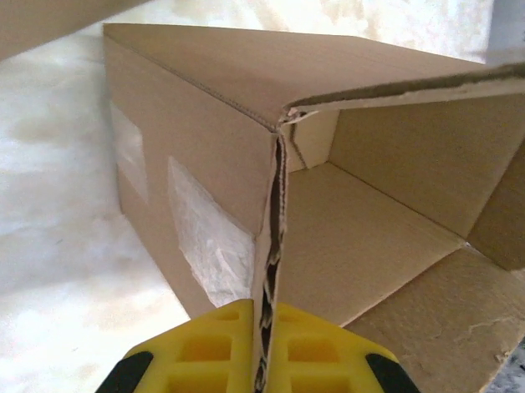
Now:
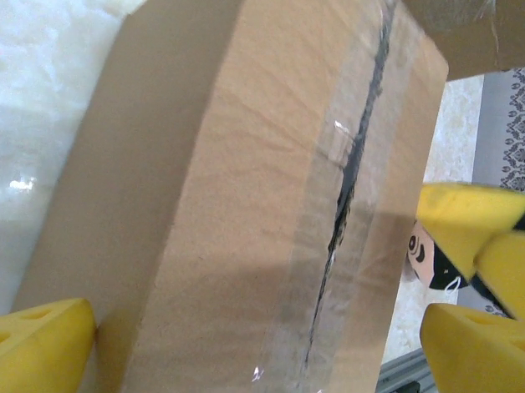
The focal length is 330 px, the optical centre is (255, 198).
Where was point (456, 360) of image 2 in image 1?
on the gripper
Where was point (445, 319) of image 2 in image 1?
on the gripper
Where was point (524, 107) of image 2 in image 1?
out of view
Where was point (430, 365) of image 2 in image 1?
on the gripper
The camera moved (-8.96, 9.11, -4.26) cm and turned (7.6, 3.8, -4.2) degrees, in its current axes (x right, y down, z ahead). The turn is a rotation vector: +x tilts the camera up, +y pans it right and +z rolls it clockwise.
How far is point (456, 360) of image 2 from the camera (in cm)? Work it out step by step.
Match in image 1: it moves with the camera, so can't triangulate
Depth by eye ≈ 8.0 cm
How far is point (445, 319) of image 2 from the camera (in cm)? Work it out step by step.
Match in image 1: it moves with the camera, so can't triangulate
Depth by eye ≈ 8.3 cm
